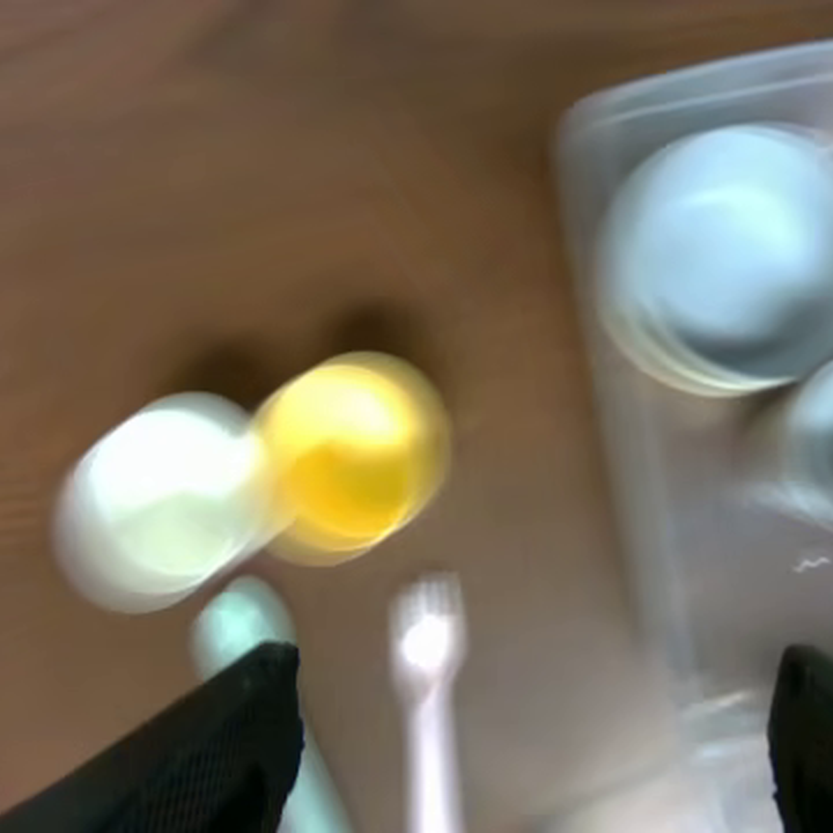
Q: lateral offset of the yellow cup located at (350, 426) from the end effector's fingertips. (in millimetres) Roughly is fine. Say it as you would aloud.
Left: seventy-five millimetres.

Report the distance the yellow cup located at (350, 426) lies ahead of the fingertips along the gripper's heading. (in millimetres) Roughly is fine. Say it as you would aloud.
Two hundred twenty-one millimetres.

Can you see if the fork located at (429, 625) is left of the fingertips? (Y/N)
Y.

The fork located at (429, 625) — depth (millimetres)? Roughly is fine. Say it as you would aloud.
Three hundred eighty-seven millimetres.

